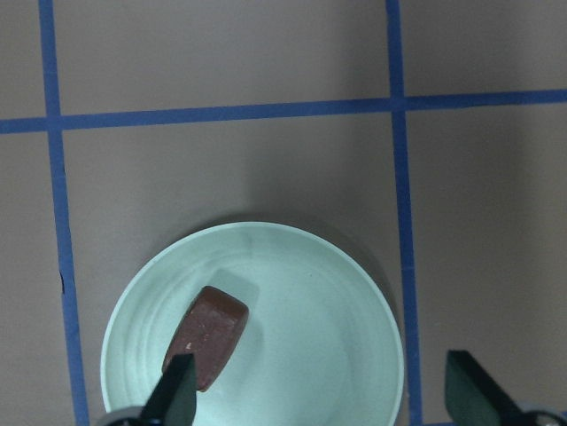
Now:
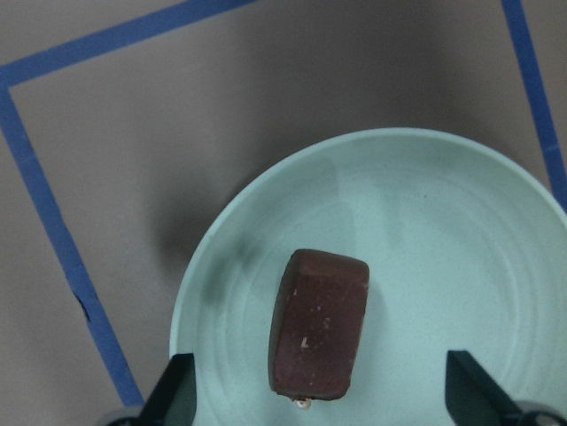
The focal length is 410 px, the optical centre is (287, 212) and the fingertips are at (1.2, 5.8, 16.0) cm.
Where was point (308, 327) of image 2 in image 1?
[194, 337]
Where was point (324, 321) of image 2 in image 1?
[204, 336]
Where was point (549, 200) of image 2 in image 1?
[383, 302]
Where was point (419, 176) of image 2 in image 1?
[308, 260]
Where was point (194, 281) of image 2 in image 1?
[136, 287]
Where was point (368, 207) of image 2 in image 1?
[270, 271]
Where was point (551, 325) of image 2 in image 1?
[375, 390]
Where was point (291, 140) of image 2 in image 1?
[232, 213]
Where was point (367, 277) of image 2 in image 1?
[246, 317]
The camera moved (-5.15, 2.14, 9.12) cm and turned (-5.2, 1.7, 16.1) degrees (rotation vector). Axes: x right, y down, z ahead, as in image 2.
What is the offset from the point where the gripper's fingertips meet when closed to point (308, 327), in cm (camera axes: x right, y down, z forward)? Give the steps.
Match in image 1: (194, 337)
Lens distortion: small
Corrected for the turn = (194, 337) rotated by (5.2, -1.7, -16.1) degrees = (216, 320)
Parallax in x = 216 - 308 = -92 px
Pixels from centre = 216 - 287 = -71 px
Depth = (focal length * move right - pixels from centre * move ahead) / parallax = (410 * (-5.15) - (-71) * 9.12) / (-92) = (-2111.5 - (-647.52)) / (-92) = -1463.98 / (-92) = 15.9 cm
Right of the camera = (x - centre x) * depth / focal length = (308 - 287) * 15.9 / 410 = 0.8 cm
Down from the camera = (y - centre y) * depth / focal length = (327 - 212) * 15.9 / 410 = 4.5 cm
Offset = (right, down, depth) - fingertips = (0.8, 4.5, 15.9) - (1.2, 5.8, 16.0) = (-0.4, -1.3, -0.1) cm
Between the fingers? maybe
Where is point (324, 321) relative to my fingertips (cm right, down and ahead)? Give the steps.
Match in image 1: (204, 336)
Lens distortion: small
Corrected for the turn = (204, 336) rotated by (5.2, -1.7, -16.1) degrees = (226, 317)
Parallax in x = 226 - 324 = -98 px
Pixels from centre = 226 - 287 = -61 px
Depth = (focal length * move right - pixels from centre * move ahead) / parallax = (410 * (-5.15) - (-61) * 9.12) / (-98) = (-2111.5 - (-556.32)) / (-98) = -1555.18 / (-98) = 15.9 cm
Right of the camera = (x - centre x) * depth / focal length = (324 - 287) * 15.9 / 410 = 1.4 cm
Down from the camera = (y - centre y) * depth / focal length = (321 - 212) * 15.9 / 410 = 4.2 cm
Offset = (right, down, depth) - fingertips = (1.4, 4.2, 15.9) - (1.2, 5.8, 16.0) = (0.2, -1.6, -0.1) cm
Between the fingers? maybe
